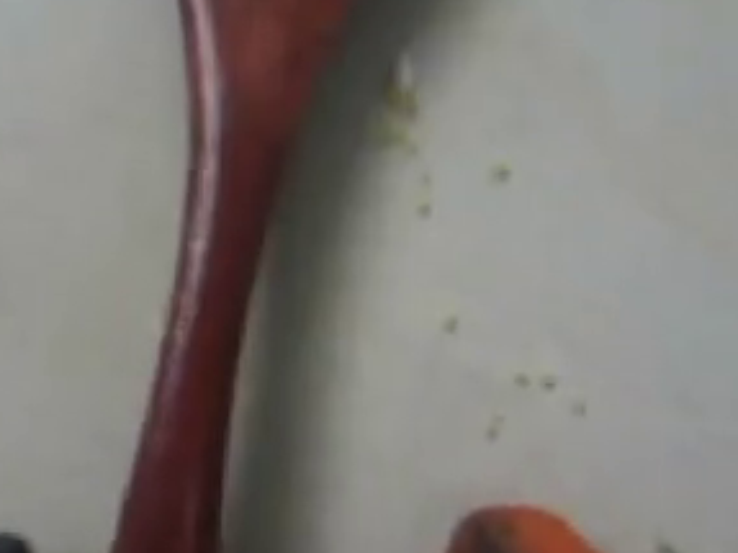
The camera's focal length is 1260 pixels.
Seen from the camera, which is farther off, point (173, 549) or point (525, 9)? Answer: Point (525, 9) is deeper.
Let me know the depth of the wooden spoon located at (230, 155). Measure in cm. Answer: It's 11.3 cm away.
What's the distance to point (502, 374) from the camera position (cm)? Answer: The depth is 13.1 cm.
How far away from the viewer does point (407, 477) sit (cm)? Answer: It's about 12.9 cm away.
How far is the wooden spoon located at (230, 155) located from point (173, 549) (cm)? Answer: Somewhere around 3.5 cm.
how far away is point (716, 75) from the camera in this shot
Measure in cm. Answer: It's roughly 13.7 cm from the lens.
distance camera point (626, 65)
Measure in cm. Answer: About 13.7 cm from the camera.
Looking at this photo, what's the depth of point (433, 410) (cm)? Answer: Point (433, 410) sits about 13.0 cm away.
